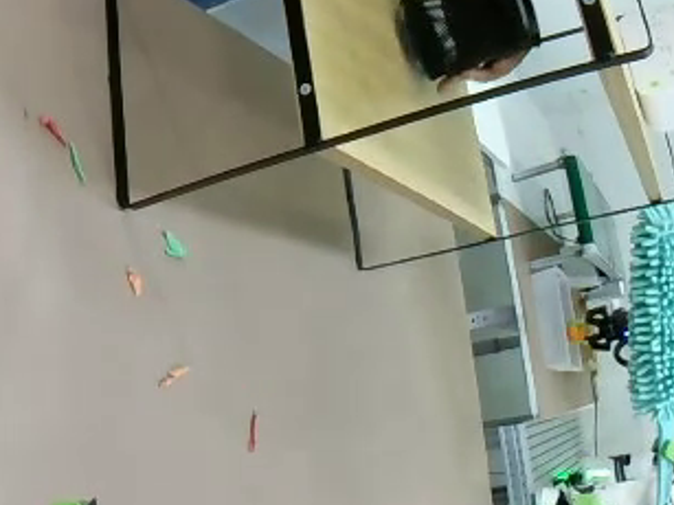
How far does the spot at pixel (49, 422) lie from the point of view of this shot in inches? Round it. Its depth is about 17 inches.
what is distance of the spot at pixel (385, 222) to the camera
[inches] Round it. 39 inches, roughly.
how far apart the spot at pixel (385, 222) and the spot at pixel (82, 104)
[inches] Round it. The distance is about 21 inches.
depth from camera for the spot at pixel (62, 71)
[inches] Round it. Looks like 20 inches.
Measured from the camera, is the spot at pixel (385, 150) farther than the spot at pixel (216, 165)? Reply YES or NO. NO
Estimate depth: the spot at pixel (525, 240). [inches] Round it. Somewhere near 86 inches.
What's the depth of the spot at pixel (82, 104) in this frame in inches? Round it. I'd estimate 21 inches.
